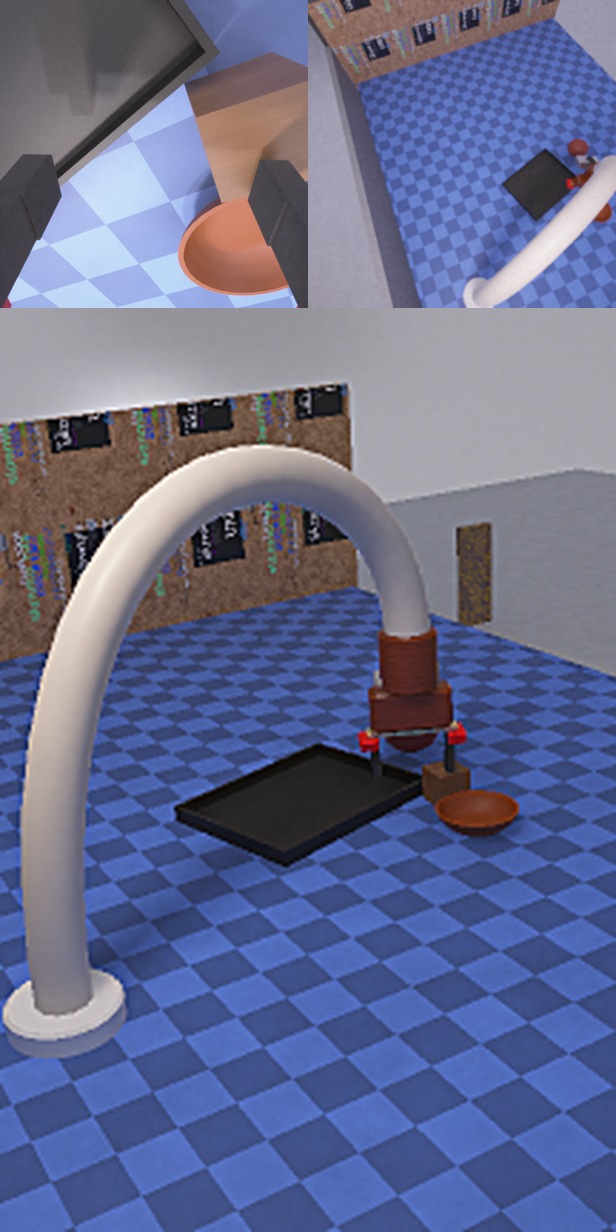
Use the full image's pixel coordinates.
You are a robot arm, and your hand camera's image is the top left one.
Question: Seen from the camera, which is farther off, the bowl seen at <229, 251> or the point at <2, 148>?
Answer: The bowl seen at <229, 251>

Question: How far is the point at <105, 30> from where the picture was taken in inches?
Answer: 3.6 in

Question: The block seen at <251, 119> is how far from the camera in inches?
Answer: 2.9 in

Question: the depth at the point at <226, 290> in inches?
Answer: 5.7 in

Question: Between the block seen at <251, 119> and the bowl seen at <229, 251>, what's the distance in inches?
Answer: 4.3 in

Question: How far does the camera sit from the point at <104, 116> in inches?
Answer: 4.3 in

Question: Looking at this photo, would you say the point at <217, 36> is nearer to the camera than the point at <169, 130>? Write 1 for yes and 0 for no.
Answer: 1

